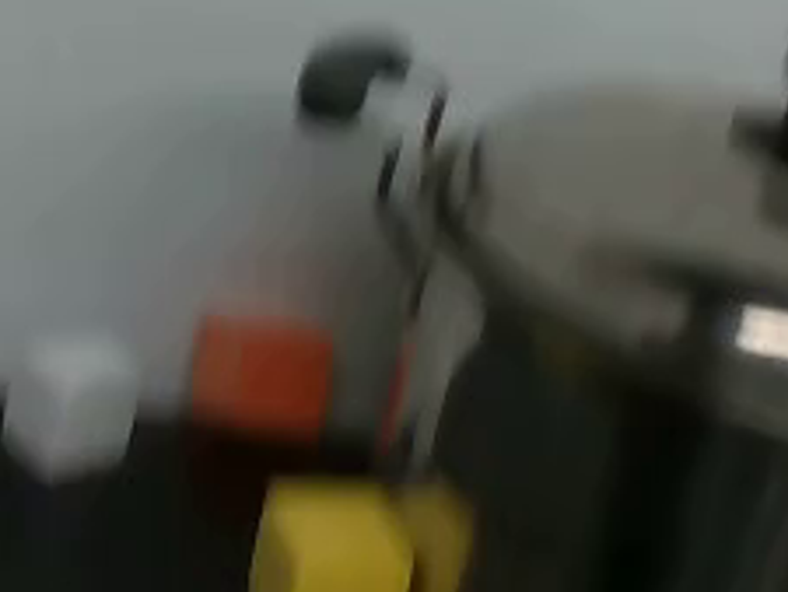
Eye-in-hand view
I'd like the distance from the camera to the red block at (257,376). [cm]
approx. 76.0 centimetres
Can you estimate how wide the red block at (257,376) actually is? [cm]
approx. 5.0 centimetres
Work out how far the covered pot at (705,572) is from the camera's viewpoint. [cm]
approx. 56.8 centimetres
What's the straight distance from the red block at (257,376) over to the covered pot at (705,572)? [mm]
approx. 226 millimetres
